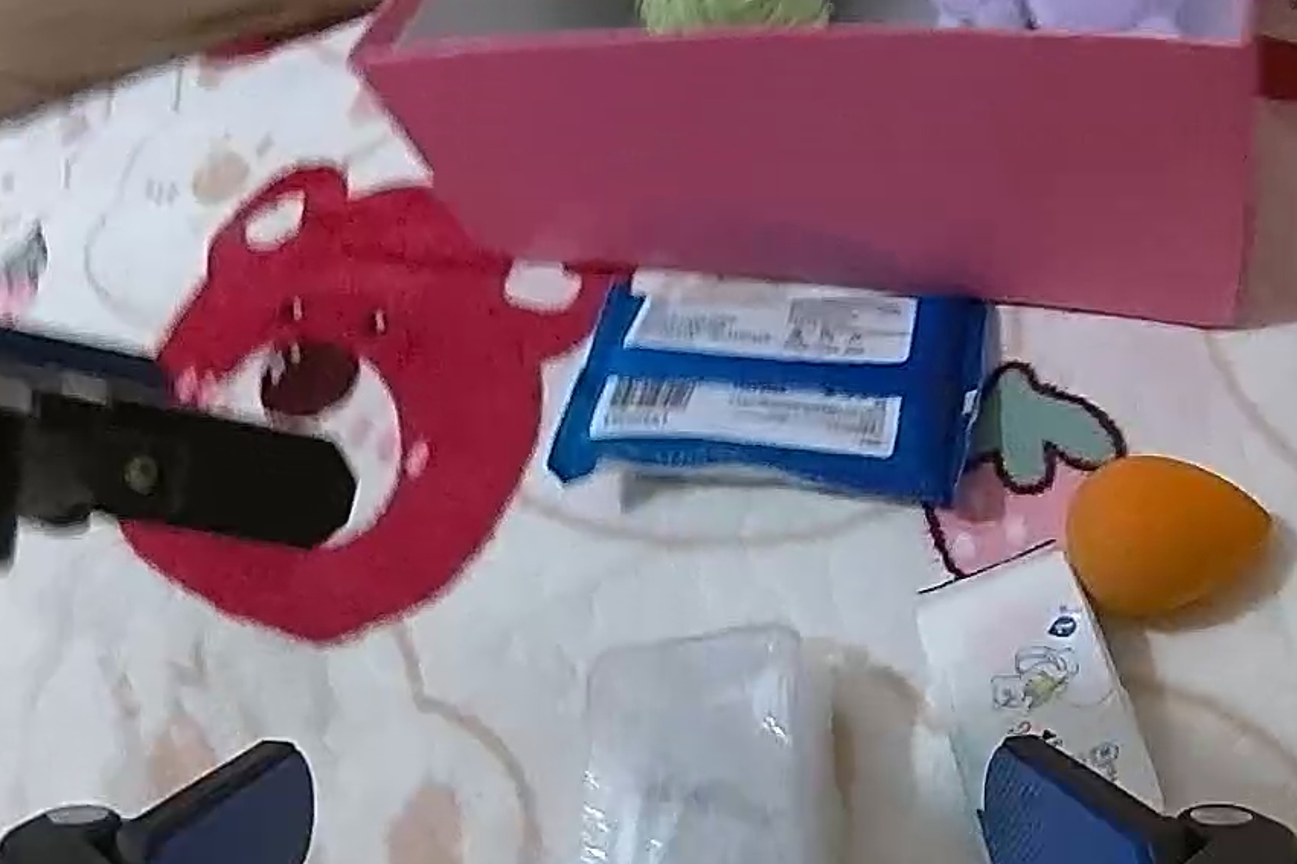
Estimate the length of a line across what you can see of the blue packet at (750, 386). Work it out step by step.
Physical span ~ 12.1 cm
Edges: (579, 374), (977, 402)
Apparent span = sqrt((977 - 579)**2 + (402 - 374)**2) = 399 px
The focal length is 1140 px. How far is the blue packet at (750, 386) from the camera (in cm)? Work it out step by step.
Depth = focal length * physical span / apparent span = 1140 * 12.1 / 399 = 34.6 cm
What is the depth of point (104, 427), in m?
0.139
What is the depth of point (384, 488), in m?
0.388
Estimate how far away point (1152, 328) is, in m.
0.314
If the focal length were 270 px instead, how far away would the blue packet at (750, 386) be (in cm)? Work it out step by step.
Depth = focal length * physical span / apparent span = 270 * 12.1 / 399 = 8.2 cm
